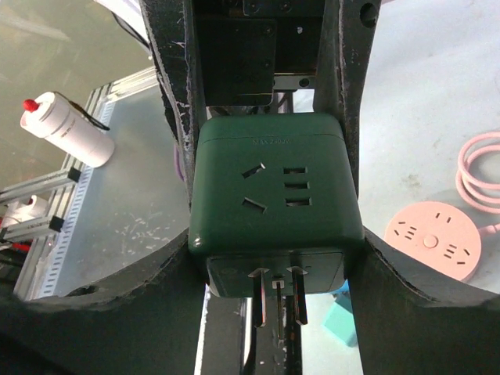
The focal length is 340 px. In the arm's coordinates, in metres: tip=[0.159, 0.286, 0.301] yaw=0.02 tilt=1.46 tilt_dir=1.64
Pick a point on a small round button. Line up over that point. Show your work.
Small round button: at (429, 239)
Where the gripper would land: (277, 228)
Offset right in the picture: about 0.073 m
Offset up in the picture: about 0.088 m (measured parallel to the ground, though from here the point appears below the landing spot)
Picture right, in the arm's axes = (cos(yaw), sin(yaw)) = (cos(0.02), sin(0.02)) = (1.000, 0.020)
Picture up, in the arm's axes = (-sin(yaw), cos(yaw)) = (-0.020, 1.000)
Move = offset right * picture right + offset up * picture up = 0.073 * (1.000, 0.020) + 0.088 * (-0.020, 1.000) = (0.071, 0.089) m
New position = tip + move = (0.159, 0.286) + (0.071, 0.089) = (0.230, 0.375) m
Length of the move = sqrt(0.071^2 + 0.089^2) = 0.114 m
Lined up before moving (within 0.02 m)? 0.114 >= 0.02, so no
